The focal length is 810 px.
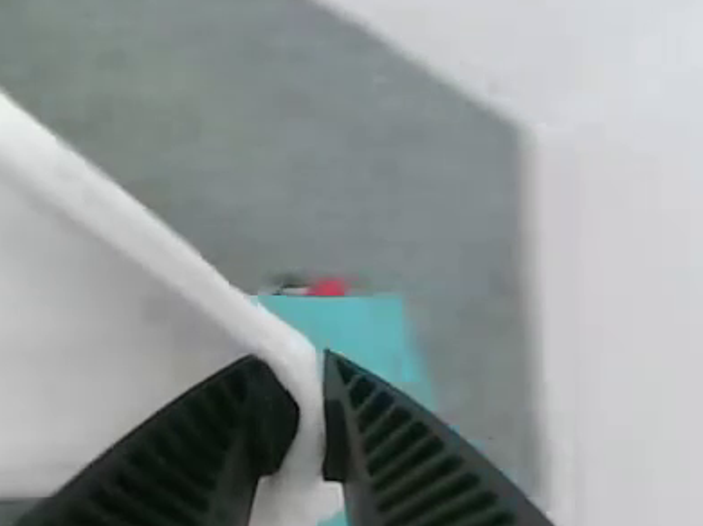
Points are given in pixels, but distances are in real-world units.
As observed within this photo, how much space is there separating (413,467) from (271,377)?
0.030m

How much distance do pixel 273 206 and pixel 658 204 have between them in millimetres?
300

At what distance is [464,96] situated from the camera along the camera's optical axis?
2.201 feet

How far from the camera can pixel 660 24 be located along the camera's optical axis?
1.973 feet

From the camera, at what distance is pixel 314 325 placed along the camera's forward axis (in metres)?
0.418

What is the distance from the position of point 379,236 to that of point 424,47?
0.584 ft

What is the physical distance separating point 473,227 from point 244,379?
513 millimetres

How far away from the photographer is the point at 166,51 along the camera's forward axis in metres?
0.482

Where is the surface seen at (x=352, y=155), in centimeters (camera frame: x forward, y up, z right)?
(55.9, 7.4, 0.1)

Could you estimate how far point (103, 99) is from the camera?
44.4cm

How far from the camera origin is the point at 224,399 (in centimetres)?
11.6

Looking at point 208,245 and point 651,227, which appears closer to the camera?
point 208,245

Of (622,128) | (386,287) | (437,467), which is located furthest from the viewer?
(622,128)

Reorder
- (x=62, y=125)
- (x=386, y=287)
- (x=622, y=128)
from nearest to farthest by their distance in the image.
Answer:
(x=62, y=125) < (x=386, y=287) < (x=622, y=128)

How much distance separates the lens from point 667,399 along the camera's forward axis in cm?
55.5

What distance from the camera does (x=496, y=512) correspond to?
9.5cm

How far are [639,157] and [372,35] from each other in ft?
0.755

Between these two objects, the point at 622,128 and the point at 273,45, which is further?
the point at 622,128

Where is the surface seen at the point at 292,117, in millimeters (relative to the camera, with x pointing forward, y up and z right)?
(532, 96, -39)

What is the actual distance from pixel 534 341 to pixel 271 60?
289 millimetres

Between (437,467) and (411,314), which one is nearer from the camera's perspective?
(437,467)

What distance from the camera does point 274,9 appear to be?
55.5cm

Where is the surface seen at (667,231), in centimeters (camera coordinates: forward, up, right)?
(59.4, 2.3, 23.2)
